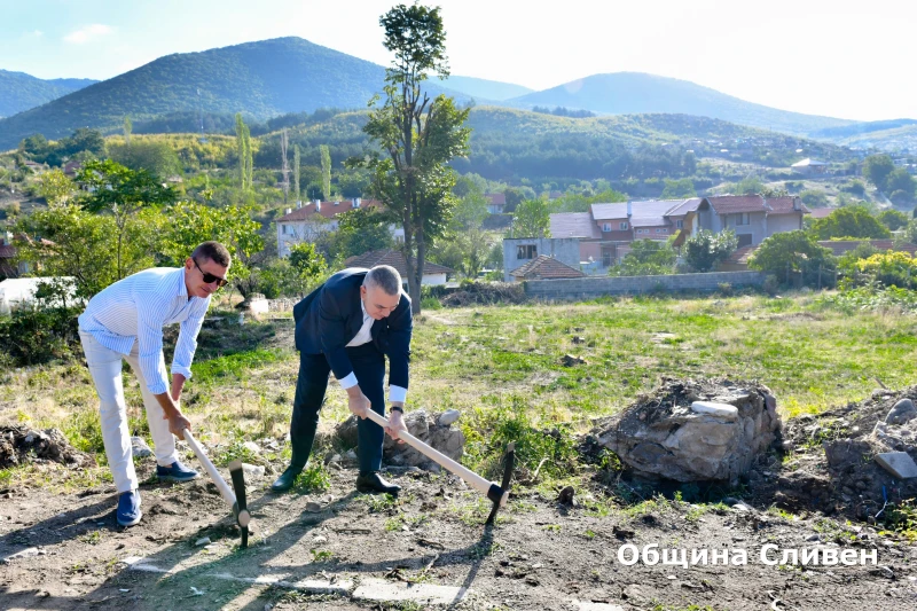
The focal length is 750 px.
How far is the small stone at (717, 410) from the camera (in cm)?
566.4
